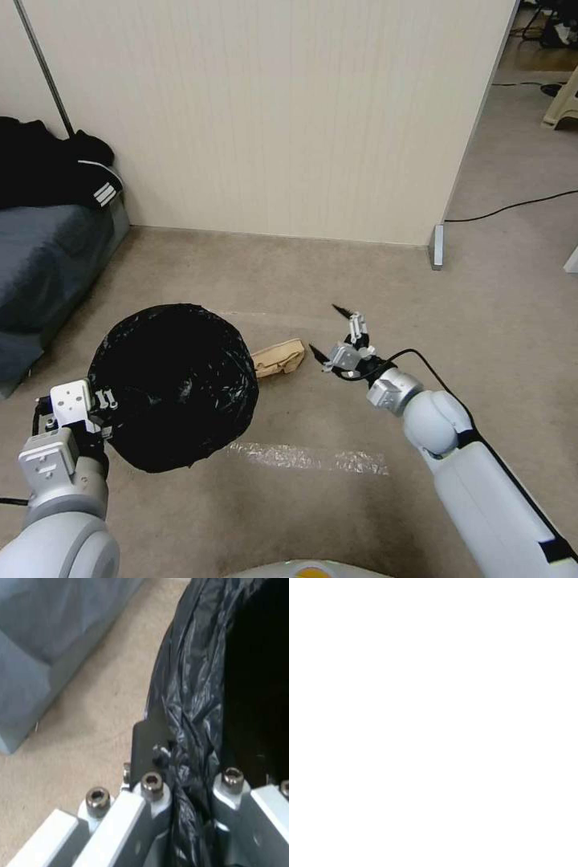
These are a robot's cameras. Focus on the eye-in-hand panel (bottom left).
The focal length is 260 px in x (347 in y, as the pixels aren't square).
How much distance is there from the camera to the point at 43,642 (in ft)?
1.71

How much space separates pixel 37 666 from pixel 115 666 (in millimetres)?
308

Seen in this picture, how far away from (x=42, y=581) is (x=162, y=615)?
463mm

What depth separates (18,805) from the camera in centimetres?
53.9

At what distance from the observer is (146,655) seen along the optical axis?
0.77 meters

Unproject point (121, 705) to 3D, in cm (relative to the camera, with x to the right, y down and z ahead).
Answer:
(-5.8, -3.2, 67.2)

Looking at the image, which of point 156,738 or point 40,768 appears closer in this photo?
point 156,738

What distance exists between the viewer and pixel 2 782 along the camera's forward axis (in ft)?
1.87

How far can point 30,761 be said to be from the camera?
1.958 ft

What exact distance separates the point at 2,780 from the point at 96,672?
0.32 meters

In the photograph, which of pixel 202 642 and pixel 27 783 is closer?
pixel 202 642

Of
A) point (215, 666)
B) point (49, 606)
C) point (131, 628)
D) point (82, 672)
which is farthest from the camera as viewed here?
point (131, 628)

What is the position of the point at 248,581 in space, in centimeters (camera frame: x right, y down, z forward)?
(4.3, -4.4, 11.0)

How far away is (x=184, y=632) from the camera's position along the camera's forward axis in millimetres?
115

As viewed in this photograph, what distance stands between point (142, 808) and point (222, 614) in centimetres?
6.9

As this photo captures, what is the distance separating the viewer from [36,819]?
0.52 meters

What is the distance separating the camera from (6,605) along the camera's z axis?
43.0 centimetres

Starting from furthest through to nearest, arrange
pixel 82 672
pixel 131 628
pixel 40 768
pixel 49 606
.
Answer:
pixel 131 628
pixel 82 672
pixel 40 768
pixel 49 606

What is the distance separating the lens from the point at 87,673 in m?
0.75

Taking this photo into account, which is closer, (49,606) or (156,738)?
(156,738)

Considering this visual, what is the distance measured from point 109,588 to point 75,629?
16.3 centimetres

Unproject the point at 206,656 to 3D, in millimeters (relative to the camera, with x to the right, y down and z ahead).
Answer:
(26, -21, 110)

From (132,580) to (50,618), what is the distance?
457 millimetres
